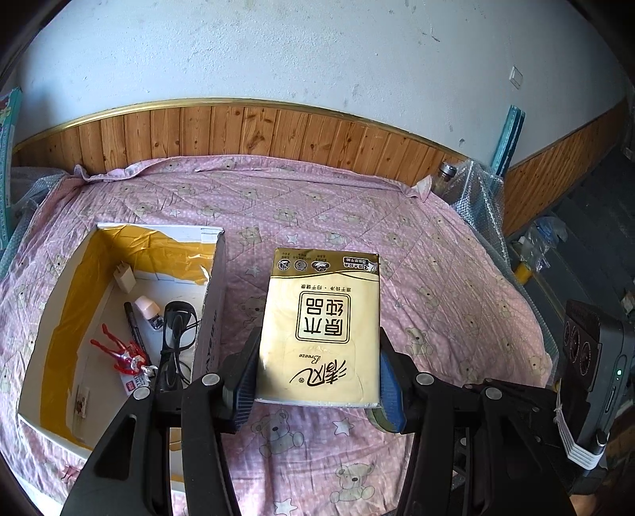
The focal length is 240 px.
> Camera distance of the point at (323,339)?
Options: 5.7 cm | 17.3 cm | 9.9 cm
9.9 cm
> Camera distance of the point at (420,80)?
Options: 32.8 cm | 94.7 cm | 55.7 cm
55.7 cm
> Camera distance of the point at (480,341)?
Options: 26.9 cm | 67.2 cm | 42.5 cm
42.5 cm
> Camera distance of the point at (238,193)?
Options: 228.1 cm | 145.6 cm | 93.0 cm | 59.4 cm
59.4 cm
> Camera distance of the point at (356,140)?
Options: 69.2 cm | 16.2 cm | 33.5 cm
69.2 cm
